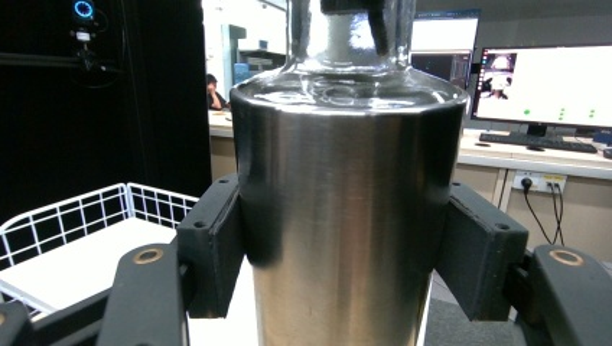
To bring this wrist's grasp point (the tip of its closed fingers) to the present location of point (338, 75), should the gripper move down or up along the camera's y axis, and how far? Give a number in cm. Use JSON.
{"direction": "up", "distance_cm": 2.9}

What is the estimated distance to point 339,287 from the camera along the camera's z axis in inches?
2.77

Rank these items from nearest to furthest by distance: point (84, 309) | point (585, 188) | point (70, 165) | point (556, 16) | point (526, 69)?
1. point (84, 309)
2. point (585, 188)
3. point (70, 165)
4. point (526, 69)
5. point (556, 16)

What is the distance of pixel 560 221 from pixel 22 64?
6.952ft

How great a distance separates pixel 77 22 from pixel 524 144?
194.8 cm

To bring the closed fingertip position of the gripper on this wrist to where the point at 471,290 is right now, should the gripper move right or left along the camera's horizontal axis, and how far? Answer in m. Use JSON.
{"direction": "right", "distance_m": 0.031}

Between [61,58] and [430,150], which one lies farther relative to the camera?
[61,58]

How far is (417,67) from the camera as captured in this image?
1.706 metres

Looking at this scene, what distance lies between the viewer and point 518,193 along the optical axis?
1.303m

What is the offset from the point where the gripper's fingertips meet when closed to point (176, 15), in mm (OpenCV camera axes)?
(-549, -669, 1195)

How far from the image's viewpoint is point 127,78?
1.370 metres

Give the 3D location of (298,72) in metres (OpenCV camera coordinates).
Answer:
(-0.002, -0.025, 0.077)

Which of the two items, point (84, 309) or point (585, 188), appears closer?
point (84, 309)

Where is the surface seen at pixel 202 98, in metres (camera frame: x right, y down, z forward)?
(-0.446, -0.322, 1.360)

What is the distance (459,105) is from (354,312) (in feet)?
0.166

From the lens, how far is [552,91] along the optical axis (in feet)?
4.710

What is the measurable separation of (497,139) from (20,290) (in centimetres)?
169.3

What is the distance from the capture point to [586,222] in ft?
4.056

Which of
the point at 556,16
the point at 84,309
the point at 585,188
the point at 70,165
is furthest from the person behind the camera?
the point at 556,16

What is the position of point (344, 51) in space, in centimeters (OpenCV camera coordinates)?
(0.9, -2.8, 7.2)

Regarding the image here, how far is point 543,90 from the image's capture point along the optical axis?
4.762 feet

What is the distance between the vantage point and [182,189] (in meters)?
1.511

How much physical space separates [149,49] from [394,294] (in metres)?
1.594

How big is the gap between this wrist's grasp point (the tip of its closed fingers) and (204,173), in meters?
1.421

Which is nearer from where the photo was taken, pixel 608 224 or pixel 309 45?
pixel 309 45

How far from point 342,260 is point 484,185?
1.493 metres

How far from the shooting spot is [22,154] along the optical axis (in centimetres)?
116.3
